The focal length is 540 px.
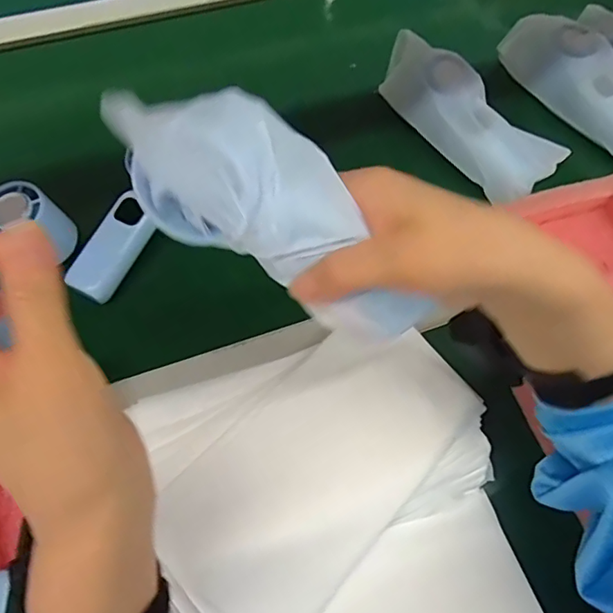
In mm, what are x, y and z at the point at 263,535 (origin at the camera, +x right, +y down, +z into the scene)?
(-30, 157, 368)

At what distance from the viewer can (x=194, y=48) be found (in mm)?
1717

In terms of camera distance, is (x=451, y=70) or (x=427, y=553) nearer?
(x=427, y=553)

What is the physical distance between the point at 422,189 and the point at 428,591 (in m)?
0.28

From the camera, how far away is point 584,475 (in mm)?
303

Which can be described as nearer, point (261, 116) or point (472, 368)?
point (261, 116)

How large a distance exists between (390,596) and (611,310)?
236mm

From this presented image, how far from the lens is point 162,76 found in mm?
1705

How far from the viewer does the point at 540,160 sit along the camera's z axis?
497 mm

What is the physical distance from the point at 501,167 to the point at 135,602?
442 millimetres

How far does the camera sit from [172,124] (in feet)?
0.71

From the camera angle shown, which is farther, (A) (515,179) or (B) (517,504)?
(A) (515,179)

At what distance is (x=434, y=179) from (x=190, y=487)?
1.160 ft

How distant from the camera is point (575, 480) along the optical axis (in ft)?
1.02

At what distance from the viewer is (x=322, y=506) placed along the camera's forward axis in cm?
38.6

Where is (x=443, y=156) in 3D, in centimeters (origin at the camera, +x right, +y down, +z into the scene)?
(13.2, -14.5, 51.9)

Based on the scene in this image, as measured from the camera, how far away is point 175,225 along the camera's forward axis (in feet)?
0.82

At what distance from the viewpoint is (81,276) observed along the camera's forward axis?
43.2 cm

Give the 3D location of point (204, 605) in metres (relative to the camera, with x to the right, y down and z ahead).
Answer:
(-0.063, 0.184, 0.333)

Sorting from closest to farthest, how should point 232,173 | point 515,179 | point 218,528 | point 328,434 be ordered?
point 232,173, point 218,528, point 328,434, point 515,179

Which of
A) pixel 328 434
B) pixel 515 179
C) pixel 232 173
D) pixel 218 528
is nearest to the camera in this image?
pixel 232 173

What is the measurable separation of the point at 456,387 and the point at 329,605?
0.578 ft

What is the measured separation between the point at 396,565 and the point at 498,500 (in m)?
0.09
